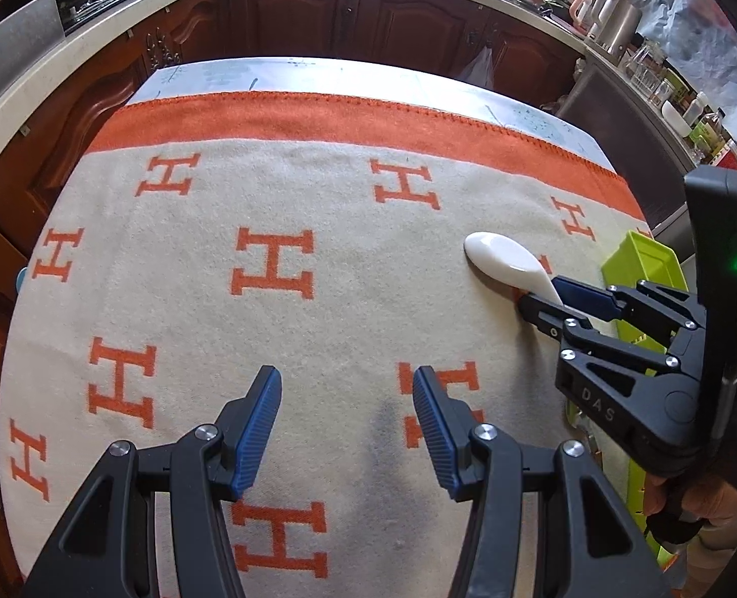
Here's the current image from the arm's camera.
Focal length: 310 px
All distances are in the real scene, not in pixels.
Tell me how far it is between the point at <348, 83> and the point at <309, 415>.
about 30.9 centimetres

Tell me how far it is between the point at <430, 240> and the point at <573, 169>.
about 25.1 centimetres

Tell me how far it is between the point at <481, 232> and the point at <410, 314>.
about 8.7 centimetres

